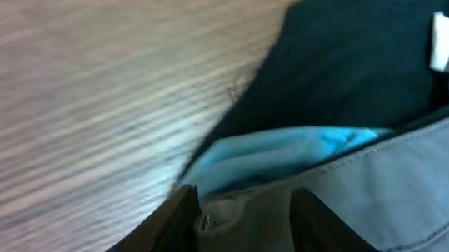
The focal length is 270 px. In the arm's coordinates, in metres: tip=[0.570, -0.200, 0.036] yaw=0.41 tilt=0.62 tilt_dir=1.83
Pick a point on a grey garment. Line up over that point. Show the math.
Grey garment: at (412, 177)
Where the gripper would land: (238, 192)
Gap right in the picture ≈ 0.078 m
Gap up in the picture ≈ 0.006 m
Picture right, in the arm's axes = (cos(yaw), sin(yaw)) = (cos(0.41), sin(0.41)) = (0.917, 0.399)
Picture up, in the arm's axes = (-sin(yaw), cos(yaw)) = (-0.399, 0.917)
Move = gap right · picture right + gap up · picture up = 0.078 · (0.917, 0.399) + 0.006 · (-0.399, 0.917) = (0.069, 0.037) m
Goal = tip + move = (0.570, -0.200) + (0.069, 0.037) = (0.639, -0.163) m
Distance to move = √(0.069² + 0.037²) = 0.078 m
Already lined up (within 0.02 m)? 0.078 ≥ 0.02, so no
